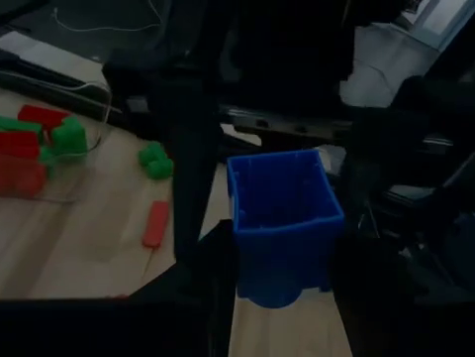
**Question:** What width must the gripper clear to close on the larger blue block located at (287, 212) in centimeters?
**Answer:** ~3.1 cm

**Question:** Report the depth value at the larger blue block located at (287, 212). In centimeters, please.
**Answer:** ~11.4 cm

